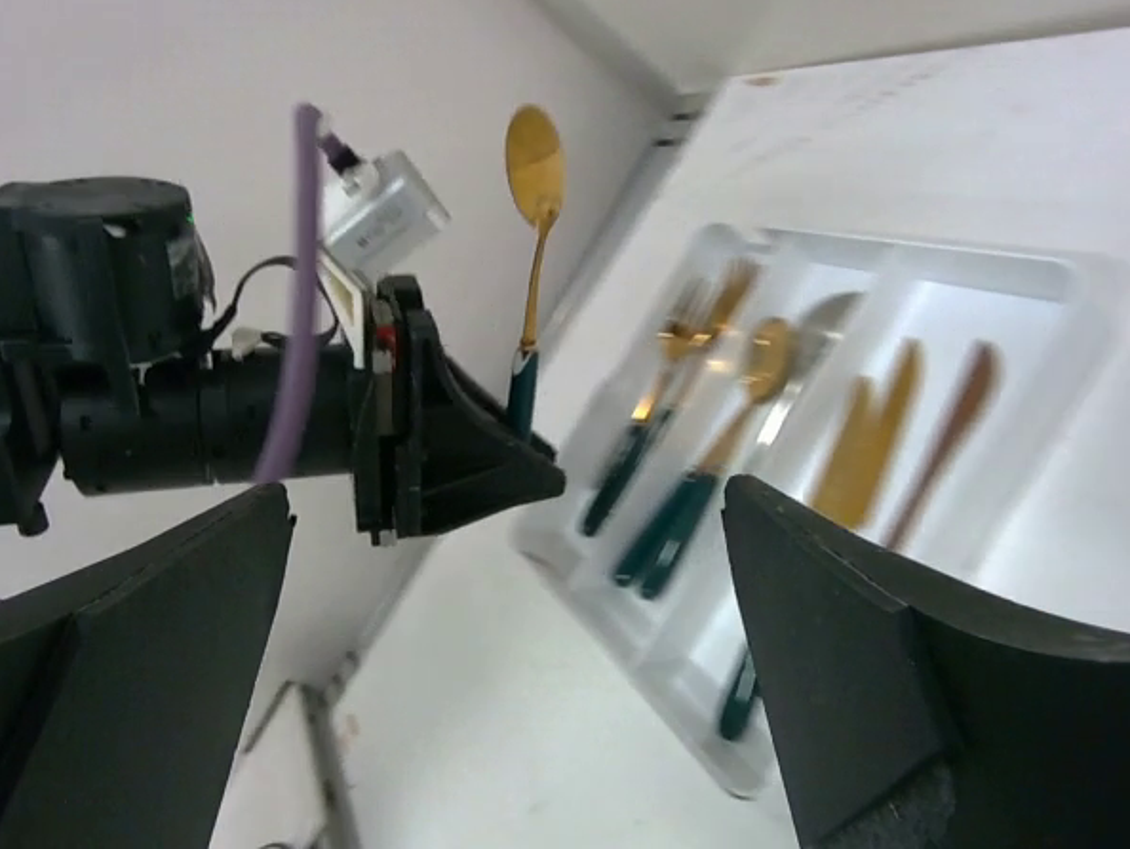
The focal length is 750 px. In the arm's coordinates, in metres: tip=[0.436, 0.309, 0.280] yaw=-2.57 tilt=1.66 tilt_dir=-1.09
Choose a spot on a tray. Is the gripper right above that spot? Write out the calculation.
Tray: pixel (944, 296)
Spot straight below the gripper: (1037, 801)
Offset right in the image: about 0.069 m (as if seen from straight overhead; perspective puts the point's pixel left of the landing spot)
Offset up in the image: about 0.223 m
Image right, in the arm's axes = (cos(yaw), sin(yaw)) = (cos(-2.57), sin(-2.57)) = (-0.841, -0.541)
Image up, in the arm's axes = (-sin(yaw), cos(yaw)) = (0.541, -0.841)
Move = offset right * image right + offset up * image up = 0.069 * (-0.841, -0.541) + 0.223 * (0.541, -0.841) = (0.063, -0.225) m
New position = tip + move = (0.436, 0.309) + (0.063, -0.225) = (0.499, 0.084) m
Length of the move = sqrt(0.063^2 + (-0.225)^2) = 0.234 m
Lined up (within 0.02 m)? 0.234 >= 0.02, so no
